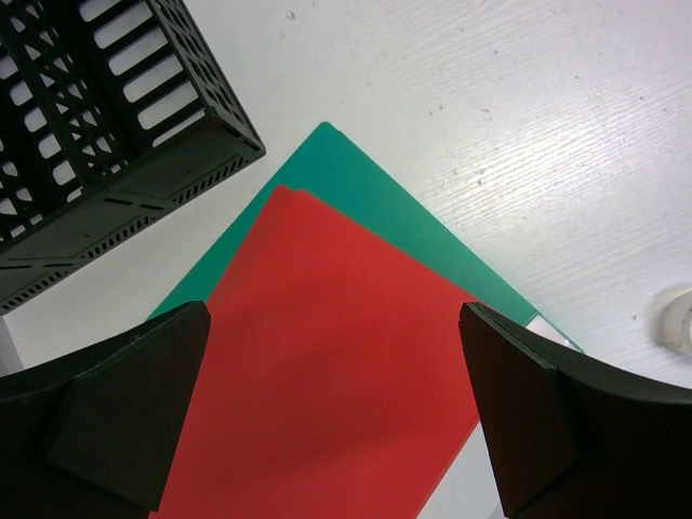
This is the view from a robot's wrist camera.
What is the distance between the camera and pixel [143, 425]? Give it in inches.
It's roughly 4.1 in from the lens.
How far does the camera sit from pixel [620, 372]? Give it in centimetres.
Close to 8.4 cm.
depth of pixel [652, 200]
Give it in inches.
Depth: 10.9 in.
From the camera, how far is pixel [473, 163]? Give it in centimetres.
29.2 cm.
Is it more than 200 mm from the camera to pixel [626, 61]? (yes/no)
yes
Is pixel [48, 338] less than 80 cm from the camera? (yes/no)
yes
